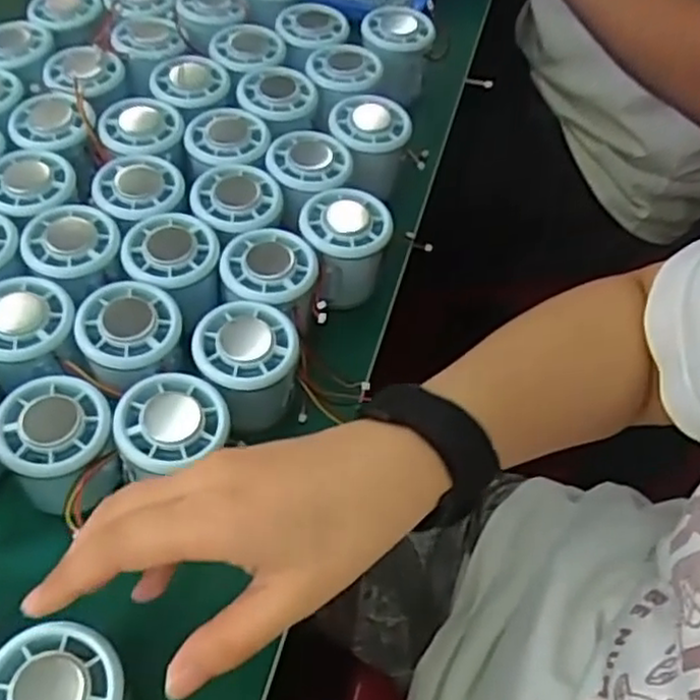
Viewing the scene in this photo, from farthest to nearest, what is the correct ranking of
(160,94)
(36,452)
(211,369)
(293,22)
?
(293,22), (160,94), (211,369), (36,452)

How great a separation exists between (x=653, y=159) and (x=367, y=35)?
1.140 feet

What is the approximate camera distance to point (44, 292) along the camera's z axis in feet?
1.313

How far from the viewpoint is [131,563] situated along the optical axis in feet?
0.852

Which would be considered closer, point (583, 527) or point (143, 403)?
point (143, 403)

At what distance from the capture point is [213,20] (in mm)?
574

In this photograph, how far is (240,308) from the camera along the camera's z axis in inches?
16.06

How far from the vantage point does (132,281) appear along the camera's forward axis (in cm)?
41.2

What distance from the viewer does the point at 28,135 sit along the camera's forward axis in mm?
475

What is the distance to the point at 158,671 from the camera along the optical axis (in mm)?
347

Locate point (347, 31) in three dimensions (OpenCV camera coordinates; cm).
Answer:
(-0.5, -24.5, 58.0)

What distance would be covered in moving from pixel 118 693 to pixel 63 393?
0.152m

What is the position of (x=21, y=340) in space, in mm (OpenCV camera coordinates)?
(-178, -5, 383)

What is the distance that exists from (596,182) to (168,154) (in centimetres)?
48.4

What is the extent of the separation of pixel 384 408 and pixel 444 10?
58.2cm

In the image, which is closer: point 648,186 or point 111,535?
point 111,535

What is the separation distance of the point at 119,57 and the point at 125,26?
3.4 cm

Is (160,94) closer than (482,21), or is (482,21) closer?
(160,94)

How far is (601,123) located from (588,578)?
0.502 meters

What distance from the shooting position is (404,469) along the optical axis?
29.0 cm

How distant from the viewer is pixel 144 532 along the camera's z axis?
260 millimetres

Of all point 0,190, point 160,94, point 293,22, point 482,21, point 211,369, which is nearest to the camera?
point 211,369

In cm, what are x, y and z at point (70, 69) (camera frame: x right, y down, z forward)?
(-19.7, -19.6, 50.6)
